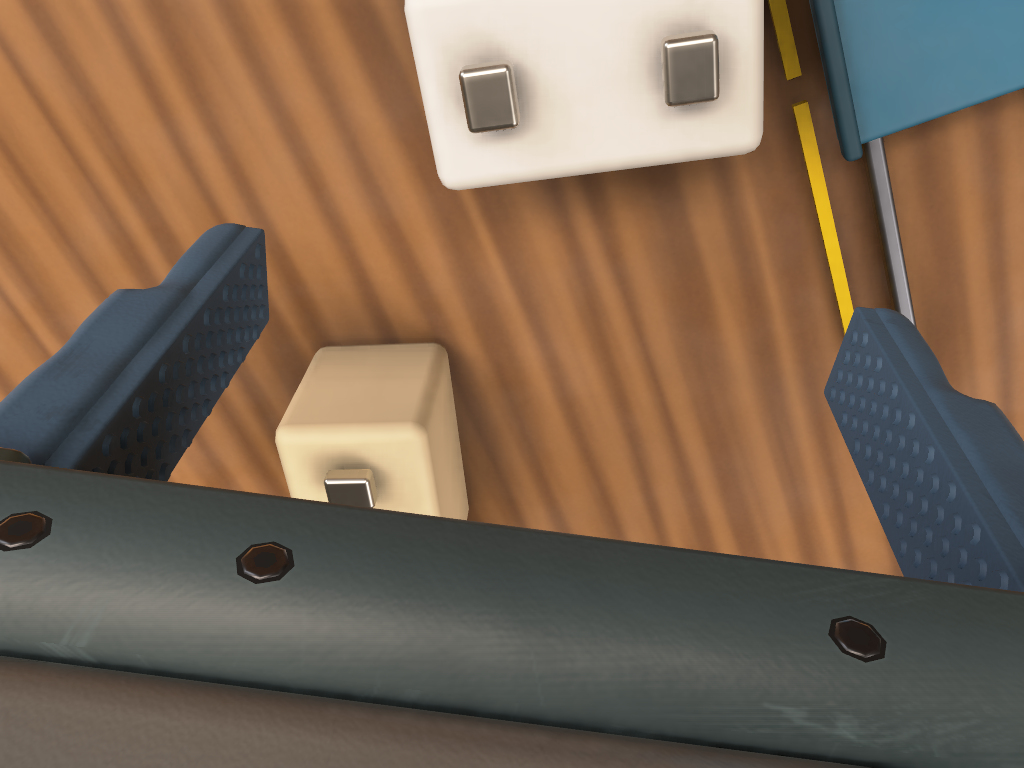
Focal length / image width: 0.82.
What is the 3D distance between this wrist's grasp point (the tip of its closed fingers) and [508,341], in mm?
209

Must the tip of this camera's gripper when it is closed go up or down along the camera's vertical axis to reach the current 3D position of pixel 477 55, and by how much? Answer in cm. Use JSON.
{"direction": "up", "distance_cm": 8.0}

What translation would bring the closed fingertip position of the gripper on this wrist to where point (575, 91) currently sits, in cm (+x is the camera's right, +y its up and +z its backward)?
(1.0, 7.1, -8.1)

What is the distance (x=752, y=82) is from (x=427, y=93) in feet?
0.307

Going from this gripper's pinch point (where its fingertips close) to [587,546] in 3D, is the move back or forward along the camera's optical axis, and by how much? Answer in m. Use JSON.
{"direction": "back", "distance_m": 0.086}

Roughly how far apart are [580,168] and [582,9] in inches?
1.77

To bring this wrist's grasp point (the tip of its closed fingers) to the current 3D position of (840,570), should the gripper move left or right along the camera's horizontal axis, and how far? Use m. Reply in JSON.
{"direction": "right", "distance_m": 0.022}

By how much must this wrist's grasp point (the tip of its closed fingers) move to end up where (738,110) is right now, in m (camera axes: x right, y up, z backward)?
(0.057, 0.065, -0.081)

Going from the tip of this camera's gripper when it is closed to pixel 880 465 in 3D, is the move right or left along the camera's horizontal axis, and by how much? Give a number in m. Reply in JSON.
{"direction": "right", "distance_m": 0.053}

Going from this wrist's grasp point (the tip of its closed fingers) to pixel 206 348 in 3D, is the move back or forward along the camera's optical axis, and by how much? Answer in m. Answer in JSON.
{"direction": "back", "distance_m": 0.028}

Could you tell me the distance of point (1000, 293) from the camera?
34.4 cm

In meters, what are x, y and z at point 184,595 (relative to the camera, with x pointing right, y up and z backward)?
(-0.026, -0.017, -0.067)

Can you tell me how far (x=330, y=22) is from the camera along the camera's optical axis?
1.000 feet

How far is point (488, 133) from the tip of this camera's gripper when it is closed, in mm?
109

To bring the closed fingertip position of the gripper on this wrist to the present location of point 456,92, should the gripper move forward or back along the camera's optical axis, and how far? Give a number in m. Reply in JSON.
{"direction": "forward", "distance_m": 0.084}

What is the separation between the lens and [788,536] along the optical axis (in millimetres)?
422

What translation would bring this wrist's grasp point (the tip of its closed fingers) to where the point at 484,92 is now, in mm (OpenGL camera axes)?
(-16, 67, -72)

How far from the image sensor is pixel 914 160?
1.042 ft

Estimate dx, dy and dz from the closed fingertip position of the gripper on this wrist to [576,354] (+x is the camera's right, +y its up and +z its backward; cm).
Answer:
(2.0, -0.1, -21.0)

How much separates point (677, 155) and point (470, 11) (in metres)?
0.073
